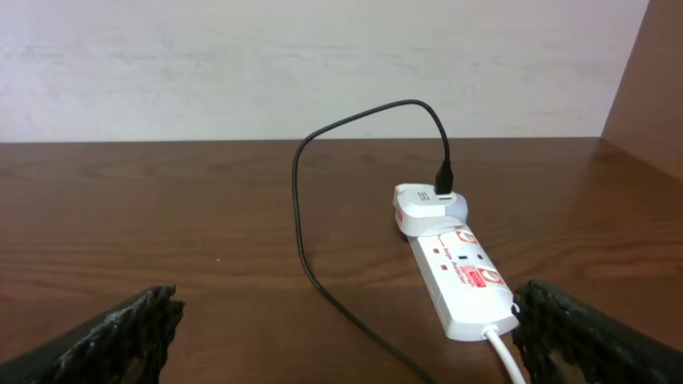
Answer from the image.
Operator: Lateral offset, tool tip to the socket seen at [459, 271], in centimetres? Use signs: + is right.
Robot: 10.6
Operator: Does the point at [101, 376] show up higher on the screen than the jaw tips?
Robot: no
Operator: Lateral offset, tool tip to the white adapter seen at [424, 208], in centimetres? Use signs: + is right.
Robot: 8.3
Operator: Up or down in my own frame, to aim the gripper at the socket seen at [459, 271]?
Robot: down
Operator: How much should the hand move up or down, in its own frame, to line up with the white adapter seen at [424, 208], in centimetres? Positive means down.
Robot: 8.7
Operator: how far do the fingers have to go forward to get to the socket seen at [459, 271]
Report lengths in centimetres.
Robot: 17.8
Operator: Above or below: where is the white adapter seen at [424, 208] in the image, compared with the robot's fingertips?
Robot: above
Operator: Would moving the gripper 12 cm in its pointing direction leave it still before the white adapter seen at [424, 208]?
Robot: yes
